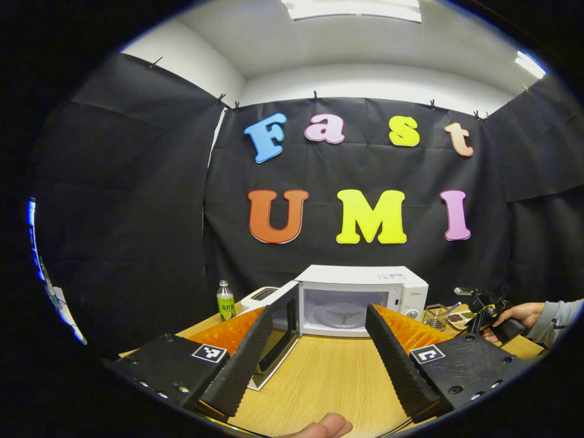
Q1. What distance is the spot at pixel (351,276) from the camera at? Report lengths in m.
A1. About 0.587 meters from the camera.

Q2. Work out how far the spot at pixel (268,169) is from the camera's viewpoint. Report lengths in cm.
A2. Looks like 104.4 centimeters.

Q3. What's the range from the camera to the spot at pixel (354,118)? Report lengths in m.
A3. About 0.968 meters.

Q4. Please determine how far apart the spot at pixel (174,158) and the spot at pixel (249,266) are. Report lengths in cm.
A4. It's about 77.7 centimeters.

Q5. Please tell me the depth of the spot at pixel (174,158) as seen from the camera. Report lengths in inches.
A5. Approximately 34.2 inches.

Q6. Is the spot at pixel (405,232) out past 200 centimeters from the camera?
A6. No.

